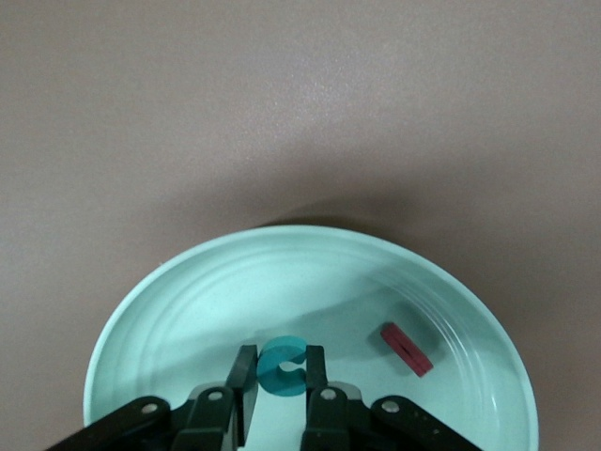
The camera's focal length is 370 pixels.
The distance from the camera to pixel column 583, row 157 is 151 mm.
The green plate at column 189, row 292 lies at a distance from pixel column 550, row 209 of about 162 mm.
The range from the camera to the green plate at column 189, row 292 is 161 mm.
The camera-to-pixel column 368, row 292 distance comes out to 160 mm.
